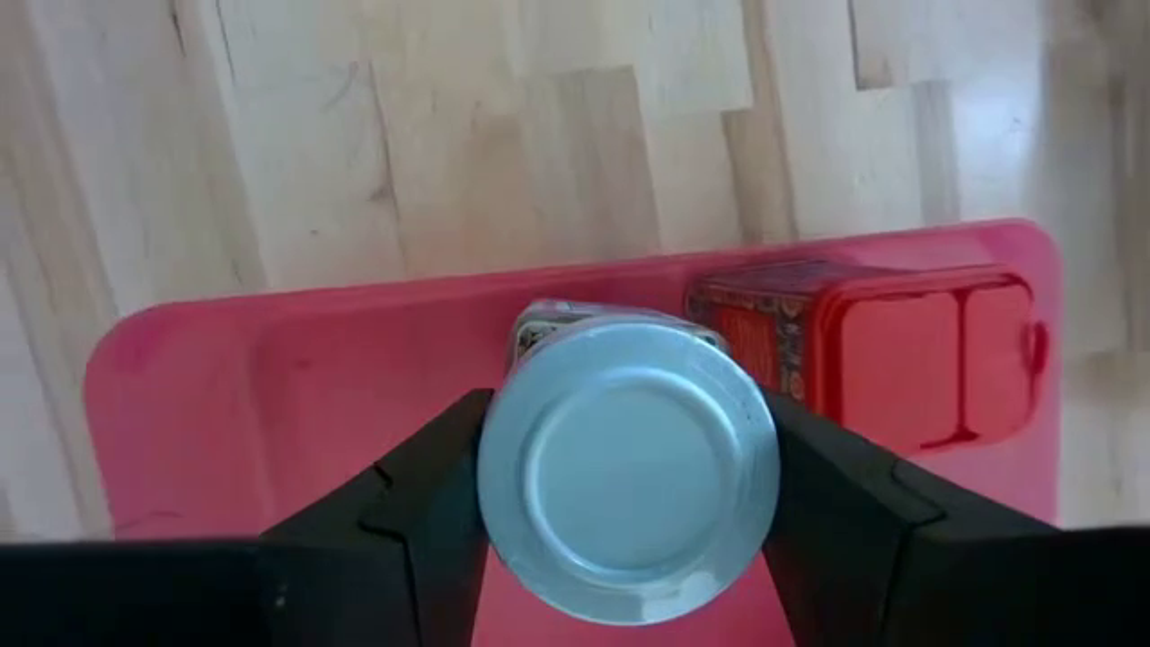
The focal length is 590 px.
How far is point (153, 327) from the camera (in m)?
0.182
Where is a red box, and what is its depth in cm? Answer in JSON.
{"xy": [890, 362], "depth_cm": 14.2}
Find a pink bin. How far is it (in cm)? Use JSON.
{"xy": [218, 385], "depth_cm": 18.8}
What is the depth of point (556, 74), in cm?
19.9
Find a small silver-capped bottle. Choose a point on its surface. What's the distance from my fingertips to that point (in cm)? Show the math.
Where the fingertips would meet: pixel (628, 419), depth ≈ 10.9 cm
Small silver-capped bottle: pixel (628, 466), depth ≈ 8.4 cm
Ahead = object depth - fingertip depth = 8.4 - 10.9 = -2.5 cm
Right of the fingertips ≈ -0.2 cm
Down from the fingertips ≈ 0.3 cm
Straight-line distance = √(ahead² + right² + down²) = √((-2.5)² + (-0.2)² + 0.3²) = 2.5 cm
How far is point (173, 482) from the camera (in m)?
0.189
